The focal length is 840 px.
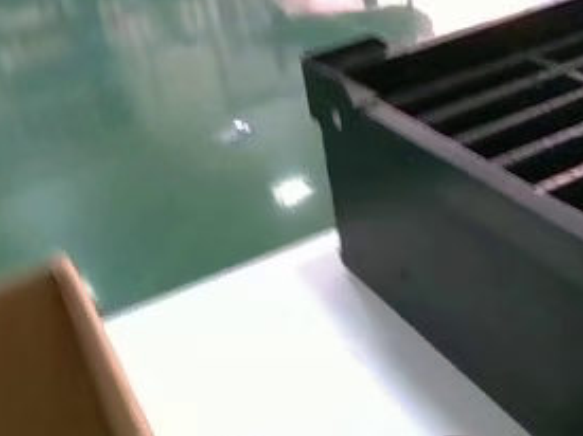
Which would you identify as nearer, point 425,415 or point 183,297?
point 425,415

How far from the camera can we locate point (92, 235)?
244.0cm

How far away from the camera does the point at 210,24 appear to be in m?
3.948

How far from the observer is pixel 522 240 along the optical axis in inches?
15.20

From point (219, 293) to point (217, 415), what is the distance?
0.417 feet

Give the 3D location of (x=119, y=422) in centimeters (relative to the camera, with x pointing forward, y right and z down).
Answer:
(35.8, -7.1, 8.5)

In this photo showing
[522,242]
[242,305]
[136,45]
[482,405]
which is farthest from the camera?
[136,45]

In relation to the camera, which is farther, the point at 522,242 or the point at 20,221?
the point at 20,221

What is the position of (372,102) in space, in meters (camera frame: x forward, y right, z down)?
(0.494, 0.048, -0.069)

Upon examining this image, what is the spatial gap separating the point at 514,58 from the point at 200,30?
343.4 centimetres

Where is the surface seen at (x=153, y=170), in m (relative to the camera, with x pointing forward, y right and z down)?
(2.742, -0.448, -0.159)

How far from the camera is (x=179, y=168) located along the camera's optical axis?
2.726 m

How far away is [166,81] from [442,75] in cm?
293.7

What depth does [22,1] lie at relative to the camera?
15.947 ft

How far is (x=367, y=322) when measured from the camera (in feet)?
1.834

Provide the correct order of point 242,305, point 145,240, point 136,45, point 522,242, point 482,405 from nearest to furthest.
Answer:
point 522,242 → point 482,405 → point 242,305 → point 145,240 → point 136,45

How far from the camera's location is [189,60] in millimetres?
3560

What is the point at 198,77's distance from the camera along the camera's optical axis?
133.82 inches

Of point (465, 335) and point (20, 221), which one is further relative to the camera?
point (20, 221)

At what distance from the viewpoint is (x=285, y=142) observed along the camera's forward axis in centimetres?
275.6

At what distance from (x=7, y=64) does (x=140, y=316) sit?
141.94 inches

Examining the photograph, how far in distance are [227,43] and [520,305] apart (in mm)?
3385

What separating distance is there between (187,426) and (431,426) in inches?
5.64
